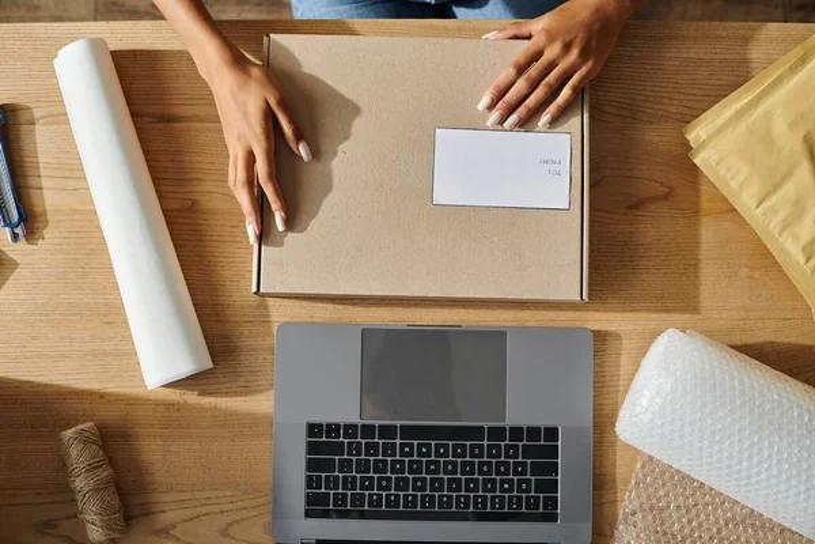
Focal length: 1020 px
(1) The laptop key near (442, 433) length? In centimetres, please. Round it. Leave out the unit.
Solution: 9
(2) I'm curious how wide the cardboard box is. In centimetres, please. Round it. Leave out the unit.
Solution: 32
(3) How wide must the gripper open to fit around the roll of white paper near (131, 215)? In centimetres, please. Round it. Leave out the unit.
Solution: 7
(4) The laptop trackpad vs the roll of white paper near (131, 215): which is larger in real life?
Solution: roll of white paper
(5) Give me the longest visible dimension of the laptop keyboard. In centimetres, please. Round it. Leave out the unit.
Solution: 28
(6) How far away does the laptop trackpad sit from the point where this was shot? In centimetres, please. Round it. Leave out the unit.
Solution: 113
